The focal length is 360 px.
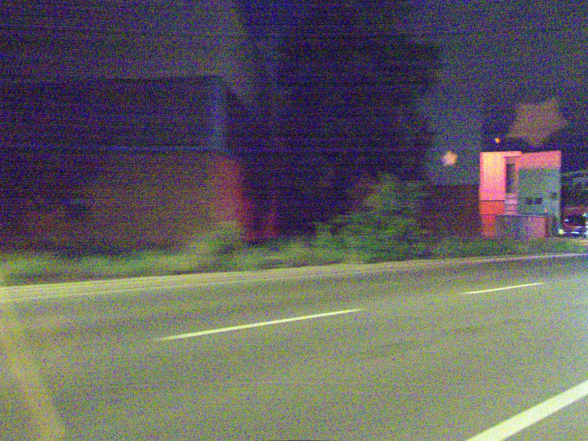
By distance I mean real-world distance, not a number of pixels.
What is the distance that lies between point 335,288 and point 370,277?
1.72m

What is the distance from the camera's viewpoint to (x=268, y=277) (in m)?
8.69

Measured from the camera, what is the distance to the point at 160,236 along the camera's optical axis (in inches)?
598

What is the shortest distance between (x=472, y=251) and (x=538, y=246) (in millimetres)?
5811

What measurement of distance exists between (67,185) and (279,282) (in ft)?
40.5

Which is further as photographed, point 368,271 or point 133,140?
point 133,140

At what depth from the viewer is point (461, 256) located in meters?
12.9

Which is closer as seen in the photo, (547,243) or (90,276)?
(90,276)

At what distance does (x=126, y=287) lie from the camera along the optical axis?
282 inches

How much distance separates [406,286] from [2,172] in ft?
57.6

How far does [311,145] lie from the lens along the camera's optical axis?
1965 centimetres

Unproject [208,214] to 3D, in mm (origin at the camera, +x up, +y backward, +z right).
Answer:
(242, -14945, -3530)

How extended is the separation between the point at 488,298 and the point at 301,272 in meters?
4.37

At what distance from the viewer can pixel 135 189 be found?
15348mm

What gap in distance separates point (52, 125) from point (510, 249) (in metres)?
20.5

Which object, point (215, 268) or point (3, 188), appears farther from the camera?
point (3, 188)

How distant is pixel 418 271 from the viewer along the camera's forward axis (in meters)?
9.90

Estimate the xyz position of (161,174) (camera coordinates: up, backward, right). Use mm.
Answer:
(1851, -15185, -5500)

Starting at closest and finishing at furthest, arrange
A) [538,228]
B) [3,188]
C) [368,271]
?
[368,271] → [3,188] → [538,228]

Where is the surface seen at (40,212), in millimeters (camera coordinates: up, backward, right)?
(340, -15809, -10891)

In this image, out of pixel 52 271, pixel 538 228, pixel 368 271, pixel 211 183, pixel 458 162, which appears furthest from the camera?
pixel 538 228

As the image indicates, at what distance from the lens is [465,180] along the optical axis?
2805 cm

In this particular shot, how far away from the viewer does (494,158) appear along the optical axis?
137 ft
